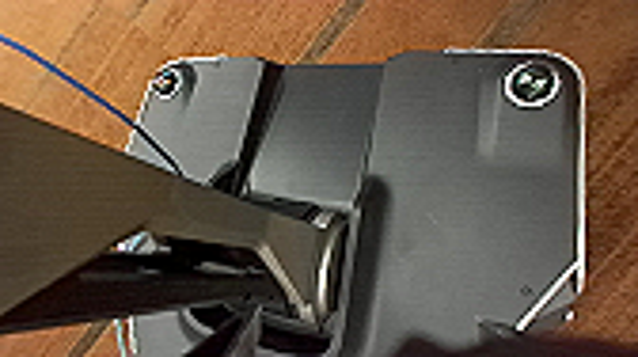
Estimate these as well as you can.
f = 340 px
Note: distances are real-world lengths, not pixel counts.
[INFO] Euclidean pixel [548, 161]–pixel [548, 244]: 9.0 cm.
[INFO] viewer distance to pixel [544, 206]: 36.3 cm.
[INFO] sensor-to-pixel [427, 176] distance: 40.0 cm.
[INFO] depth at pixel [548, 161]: 37.1 cm.
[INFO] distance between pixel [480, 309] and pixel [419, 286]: 6.3 cm.
